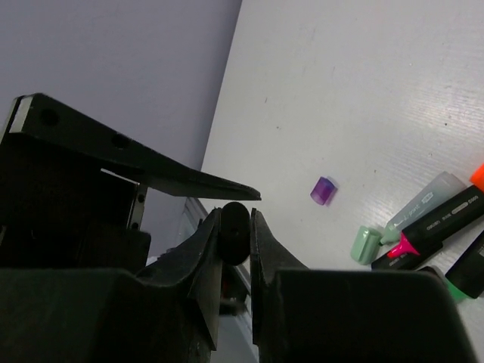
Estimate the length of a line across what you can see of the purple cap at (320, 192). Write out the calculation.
Actual span: about 3.4 cm
Endpoints: (314, 201), (330, 181)
Span in the image = sqrt((330 - 314)^2 + (201 - 181)^2) = 26 px
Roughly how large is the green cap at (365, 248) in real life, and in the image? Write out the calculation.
Actual span: about 4.3 cm
Endpoints: (360, 263), (372, 228)
Span in the image = sqrt((372 - 360)^2 + (263 - 228)^2) = 37 px
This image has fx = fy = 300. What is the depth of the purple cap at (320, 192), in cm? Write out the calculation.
Depth = focal length * actual span / span in the image = 300 * 3.4 / 26 = 39.2 cm
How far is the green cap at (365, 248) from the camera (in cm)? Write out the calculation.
Depth = focal length * actual span / span in the image = 300 * 4.3 / 37 = 34.9 cm
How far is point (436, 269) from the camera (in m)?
0.282
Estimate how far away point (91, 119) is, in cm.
14.9
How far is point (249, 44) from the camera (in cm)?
62.9
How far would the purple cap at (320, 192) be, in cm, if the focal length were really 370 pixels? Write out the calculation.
Depth = focal length * actual span / span in the image = 370 * 3.4 / 26 = 48.4 cm
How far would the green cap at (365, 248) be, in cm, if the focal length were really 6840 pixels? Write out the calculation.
Depth = focal length * actual span / span in the image = 6840 * 4.3 / 37 = 794.9 cm
